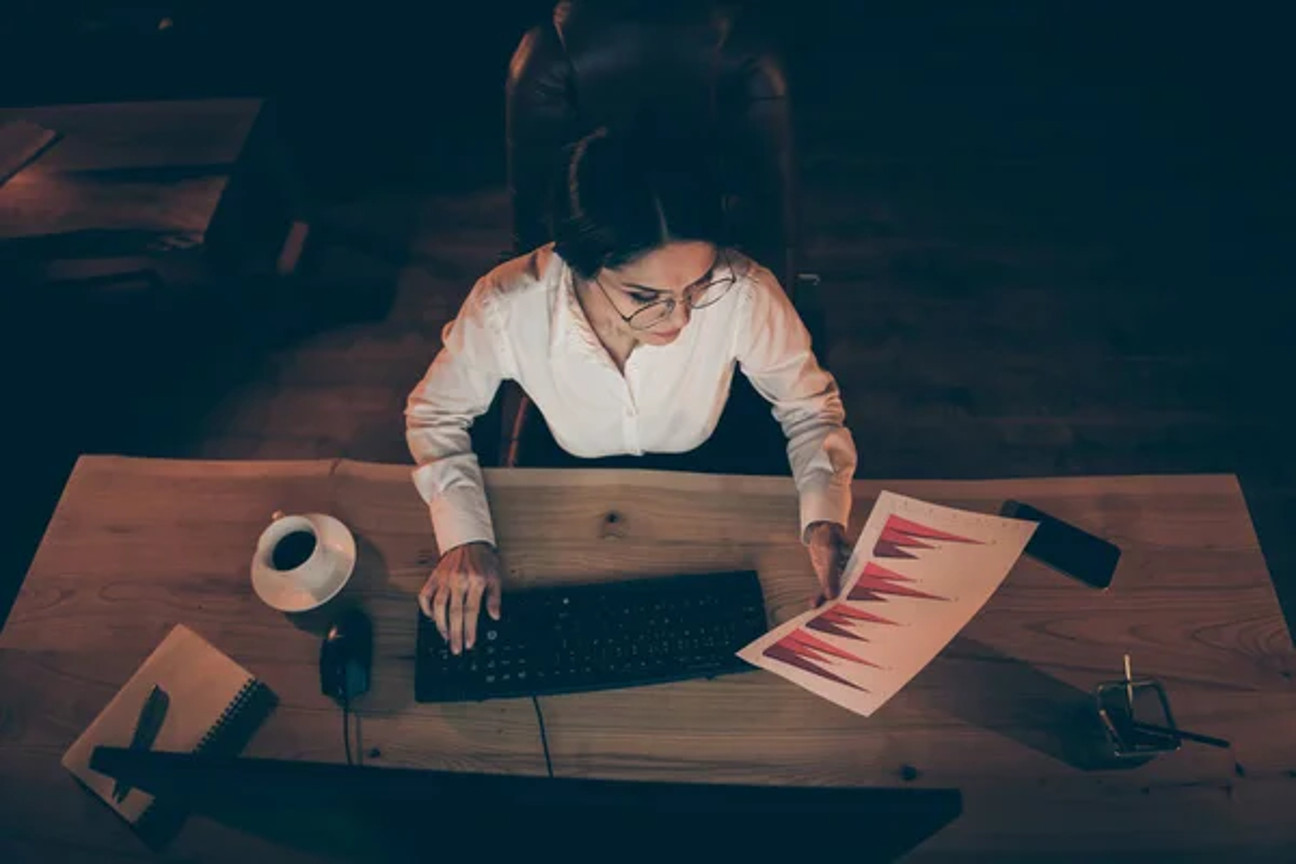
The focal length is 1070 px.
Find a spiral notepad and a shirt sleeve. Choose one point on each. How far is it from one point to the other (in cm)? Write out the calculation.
Spiral notepad: pixel (186, 722), depth ≈ 120.6 cm
Shirt sleeve: pixel (798, 398), depth ≈ 143.8 cm
Gap across the image ≈ 80.9 cm
Depth gap = 143.8 - 120.6 = 23.2 cm
Straight-line distance = sqrt(gap across the image^2 + depth gap^2) = sqrt(80.9^2 + 23.2^2) = 84.2 cm
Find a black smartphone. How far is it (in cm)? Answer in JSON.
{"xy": [1068, 547], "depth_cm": 129.3}
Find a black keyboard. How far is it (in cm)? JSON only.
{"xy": [597, 638], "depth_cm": 123.3}
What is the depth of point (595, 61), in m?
1.37
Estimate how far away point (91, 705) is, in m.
1.25
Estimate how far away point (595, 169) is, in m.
1.18
